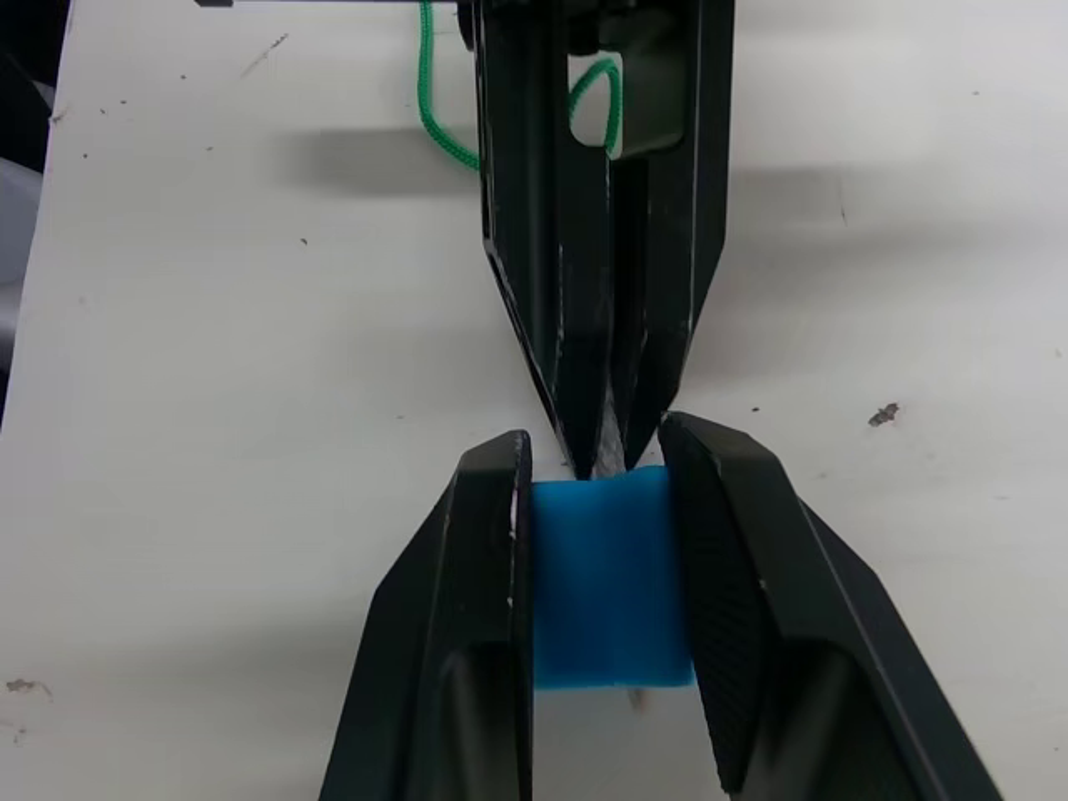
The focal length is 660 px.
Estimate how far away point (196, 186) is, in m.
0.13
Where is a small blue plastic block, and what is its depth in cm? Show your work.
Pixel: (609, 626)
Endpoints: (608, 479), (613, 684)
Apparent span = √((613 − 608)² + (684 − 479)²) = 205 px
Actual span ≈ 2.6 cm
Depth = focal length × actual span / apparent span = 660 × 2.6 / 205 = 8.4 cm
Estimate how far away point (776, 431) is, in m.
0.12
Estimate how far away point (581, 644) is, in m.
0.08
